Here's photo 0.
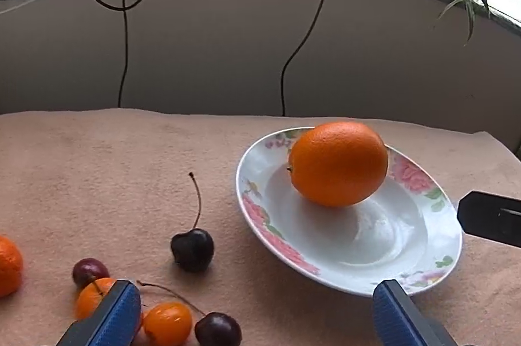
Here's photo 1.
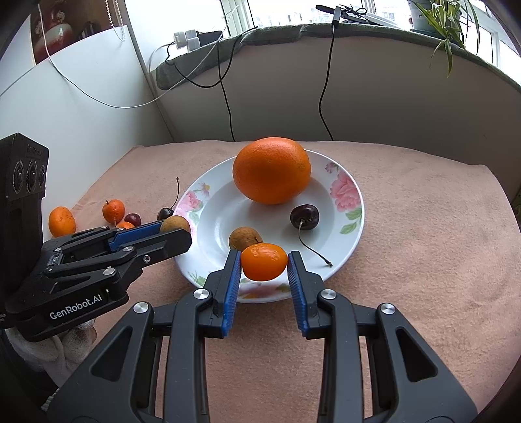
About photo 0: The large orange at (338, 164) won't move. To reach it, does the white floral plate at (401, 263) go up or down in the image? Up.
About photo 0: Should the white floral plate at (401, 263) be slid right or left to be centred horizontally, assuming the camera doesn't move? Left.
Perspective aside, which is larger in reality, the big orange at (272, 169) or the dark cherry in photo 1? The big orange.
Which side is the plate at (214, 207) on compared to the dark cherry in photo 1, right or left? Left.
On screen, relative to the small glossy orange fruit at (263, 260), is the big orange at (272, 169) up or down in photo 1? Up.
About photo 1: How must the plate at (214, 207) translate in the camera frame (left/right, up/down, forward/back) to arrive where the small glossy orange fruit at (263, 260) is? Right by 2.1 inches, down by 1.2 inches, back by 4.0 inches.
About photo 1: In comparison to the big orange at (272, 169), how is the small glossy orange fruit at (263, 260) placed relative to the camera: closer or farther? Closer.
